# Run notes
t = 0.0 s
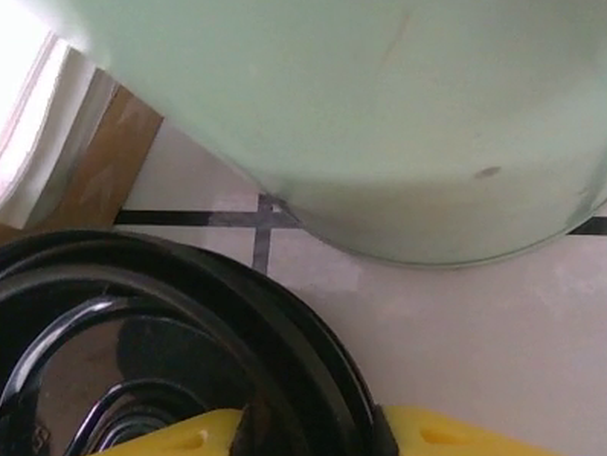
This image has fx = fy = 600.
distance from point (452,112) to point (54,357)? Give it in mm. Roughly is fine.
about 89 mm
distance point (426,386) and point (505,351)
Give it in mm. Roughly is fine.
about 18 mm
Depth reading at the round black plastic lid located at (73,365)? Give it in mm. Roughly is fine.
about 114 mm
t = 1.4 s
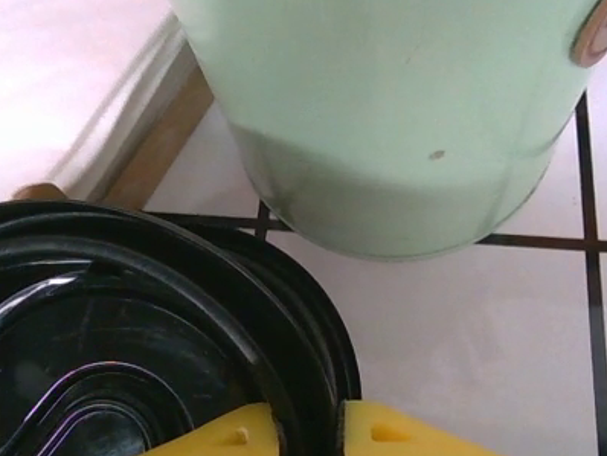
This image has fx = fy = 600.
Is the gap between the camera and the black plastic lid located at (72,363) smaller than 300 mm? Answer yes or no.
yes
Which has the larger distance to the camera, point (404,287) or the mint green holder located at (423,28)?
point (404,287)
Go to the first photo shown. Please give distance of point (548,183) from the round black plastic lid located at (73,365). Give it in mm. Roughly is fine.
about 90 mm
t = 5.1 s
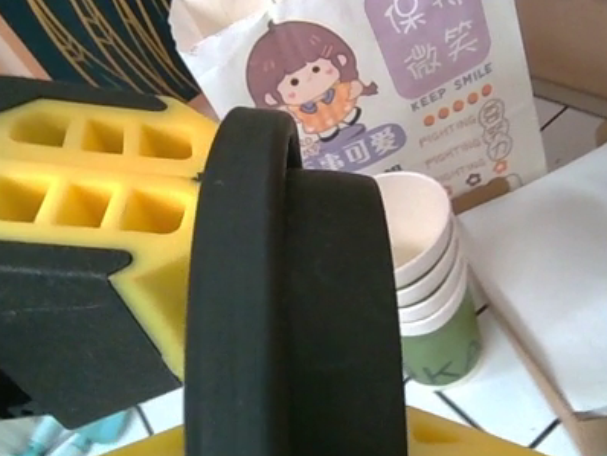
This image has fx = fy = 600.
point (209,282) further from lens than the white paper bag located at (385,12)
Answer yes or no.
no
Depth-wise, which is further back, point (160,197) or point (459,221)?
point (459,221)
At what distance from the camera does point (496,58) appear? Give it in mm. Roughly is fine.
about 413 mm
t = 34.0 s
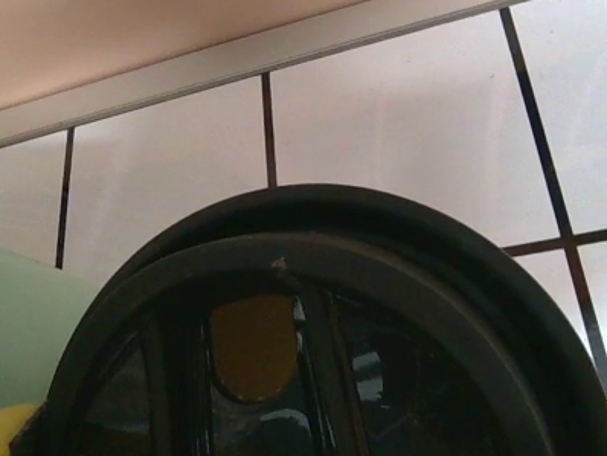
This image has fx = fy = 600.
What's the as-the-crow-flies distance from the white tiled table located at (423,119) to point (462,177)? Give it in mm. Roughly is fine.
about 29 mm
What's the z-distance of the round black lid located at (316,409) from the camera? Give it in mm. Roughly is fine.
about 77 mm
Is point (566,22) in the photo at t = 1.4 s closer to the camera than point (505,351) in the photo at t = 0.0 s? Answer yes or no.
yes
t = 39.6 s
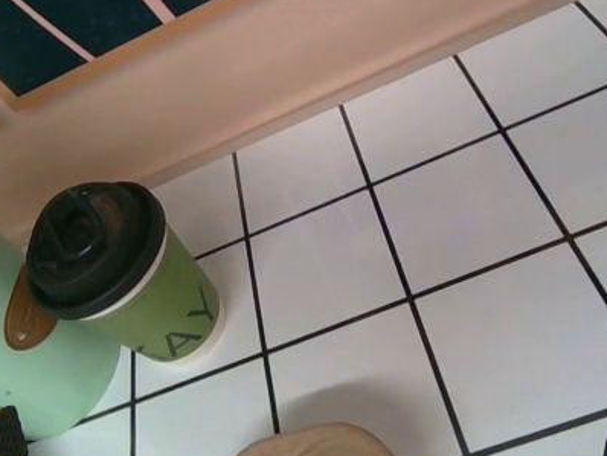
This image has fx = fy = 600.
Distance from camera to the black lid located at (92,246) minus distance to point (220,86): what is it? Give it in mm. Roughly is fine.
about -182 mm
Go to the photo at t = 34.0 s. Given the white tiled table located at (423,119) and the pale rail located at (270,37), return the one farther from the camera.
the pale rail
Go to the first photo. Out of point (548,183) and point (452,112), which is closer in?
point (452,112)
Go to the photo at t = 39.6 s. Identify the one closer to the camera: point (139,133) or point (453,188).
point (453,188)
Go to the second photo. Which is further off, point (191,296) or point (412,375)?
point (412,375)
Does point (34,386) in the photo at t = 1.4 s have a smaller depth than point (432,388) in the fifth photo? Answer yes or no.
yes
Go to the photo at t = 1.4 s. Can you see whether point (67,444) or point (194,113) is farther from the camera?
point (194,113)
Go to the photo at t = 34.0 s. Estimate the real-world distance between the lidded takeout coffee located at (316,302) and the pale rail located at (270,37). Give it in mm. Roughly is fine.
about 212 mm
